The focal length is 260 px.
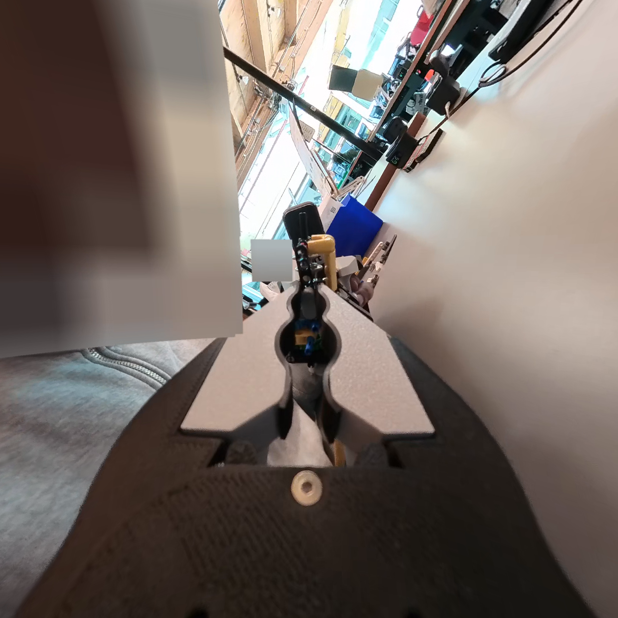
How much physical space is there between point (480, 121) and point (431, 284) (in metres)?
0.279

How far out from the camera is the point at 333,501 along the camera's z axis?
48 millimetres

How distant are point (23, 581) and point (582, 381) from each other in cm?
28.8

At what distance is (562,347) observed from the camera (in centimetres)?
12.4

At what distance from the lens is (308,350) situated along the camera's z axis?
164 millimetres

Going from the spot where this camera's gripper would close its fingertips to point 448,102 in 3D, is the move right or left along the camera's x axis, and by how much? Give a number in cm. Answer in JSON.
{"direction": "right", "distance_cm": 28.8}

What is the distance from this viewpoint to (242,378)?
7.8 cm

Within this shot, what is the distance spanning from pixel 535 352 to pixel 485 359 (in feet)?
0.094

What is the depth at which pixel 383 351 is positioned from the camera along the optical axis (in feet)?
0.288

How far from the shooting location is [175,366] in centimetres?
26.1

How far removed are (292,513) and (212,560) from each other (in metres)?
0.014

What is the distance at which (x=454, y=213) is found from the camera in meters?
0.295

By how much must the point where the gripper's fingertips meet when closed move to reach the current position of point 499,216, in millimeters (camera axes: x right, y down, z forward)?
(160, -64, 65)

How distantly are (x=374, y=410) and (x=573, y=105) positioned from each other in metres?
0.298

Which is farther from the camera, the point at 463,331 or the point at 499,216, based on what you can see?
the point at 499,216

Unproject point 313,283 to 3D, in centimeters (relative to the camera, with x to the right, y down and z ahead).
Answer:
(0.3, -1.5, 15.3)

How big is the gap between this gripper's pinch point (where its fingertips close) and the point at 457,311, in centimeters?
13.0

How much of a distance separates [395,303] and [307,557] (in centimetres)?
29.9

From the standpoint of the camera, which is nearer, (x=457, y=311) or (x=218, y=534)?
(x=218, y=534)

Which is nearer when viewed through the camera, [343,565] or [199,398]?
[343,565]

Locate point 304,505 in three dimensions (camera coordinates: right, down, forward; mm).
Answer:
(-1, 37, 48)

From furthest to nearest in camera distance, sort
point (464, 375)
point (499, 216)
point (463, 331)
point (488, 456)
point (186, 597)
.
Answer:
point (499, 216)
point (463, 331)
point (464, 375)
point (488, 456)
point (186, 597)

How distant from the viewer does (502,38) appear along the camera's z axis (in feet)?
1.269

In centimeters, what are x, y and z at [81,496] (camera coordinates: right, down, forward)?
(-14.9, 12.3, 16.9)

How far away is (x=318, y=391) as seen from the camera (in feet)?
1.168

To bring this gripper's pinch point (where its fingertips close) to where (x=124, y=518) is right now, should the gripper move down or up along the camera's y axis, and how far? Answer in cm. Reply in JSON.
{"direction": "down", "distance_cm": 5.4}

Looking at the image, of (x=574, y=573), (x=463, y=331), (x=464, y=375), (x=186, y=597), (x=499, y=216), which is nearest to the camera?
(x=186, y=597)
